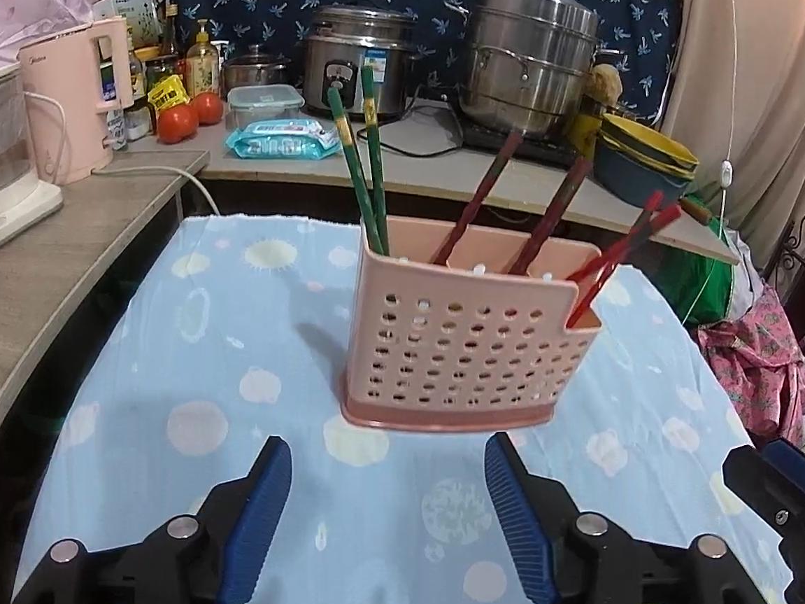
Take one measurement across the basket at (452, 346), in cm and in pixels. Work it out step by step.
True size ≈ 15.9 cm
Edges: (461, 431), (488, 228)
Size in the image = √((488 − 461)² + (431 − 228)²) = 205 px
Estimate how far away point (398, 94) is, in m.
0.864
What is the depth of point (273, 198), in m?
0.716
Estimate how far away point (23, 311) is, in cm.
30.3
